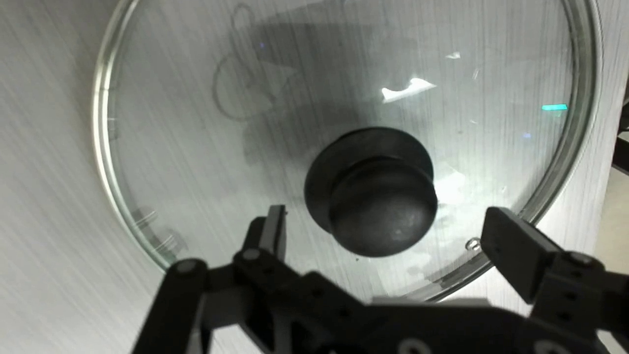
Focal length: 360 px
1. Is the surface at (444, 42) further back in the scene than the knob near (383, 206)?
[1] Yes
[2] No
1
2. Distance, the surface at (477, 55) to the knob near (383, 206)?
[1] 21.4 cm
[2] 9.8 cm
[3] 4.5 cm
2
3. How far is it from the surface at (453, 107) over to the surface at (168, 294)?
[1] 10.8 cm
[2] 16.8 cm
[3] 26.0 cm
2
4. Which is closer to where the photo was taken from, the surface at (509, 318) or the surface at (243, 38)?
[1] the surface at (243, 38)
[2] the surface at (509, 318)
2
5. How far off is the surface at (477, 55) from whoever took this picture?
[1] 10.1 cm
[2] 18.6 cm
2
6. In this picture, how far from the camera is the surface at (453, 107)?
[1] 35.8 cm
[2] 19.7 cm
2
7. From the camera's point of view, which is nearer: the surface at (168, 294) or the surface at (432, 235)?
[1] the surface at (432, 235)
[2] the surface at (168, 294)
2
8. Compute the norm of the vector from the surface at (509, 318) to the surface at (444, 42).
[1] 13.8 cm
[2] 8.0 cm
1
